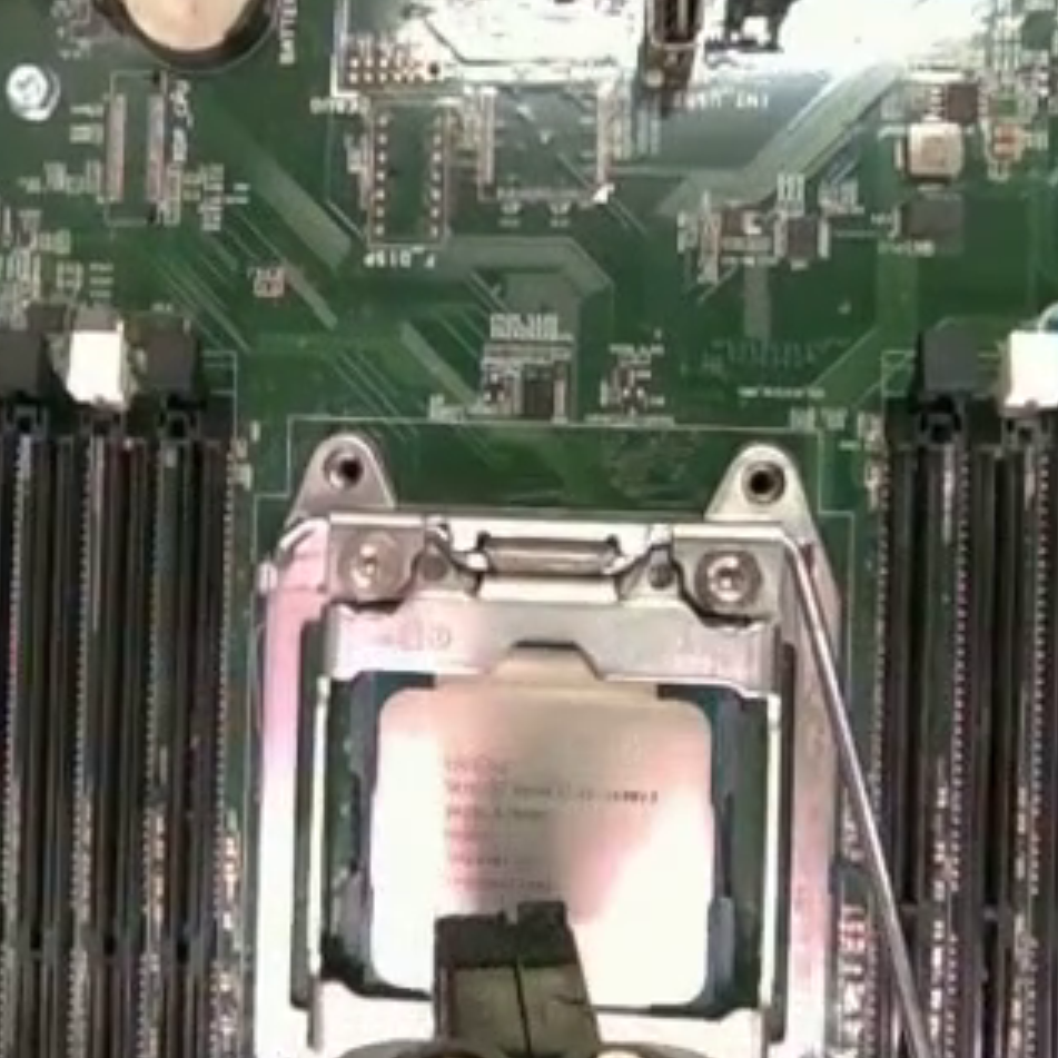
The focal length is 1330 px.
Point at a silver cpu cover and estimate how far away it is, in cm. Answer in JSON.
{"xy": [522, 702], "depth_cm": 17.0}
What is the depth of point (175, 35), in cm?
17.9
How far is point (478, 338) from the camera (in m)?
0.180
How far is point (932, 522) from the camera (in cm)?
17.0
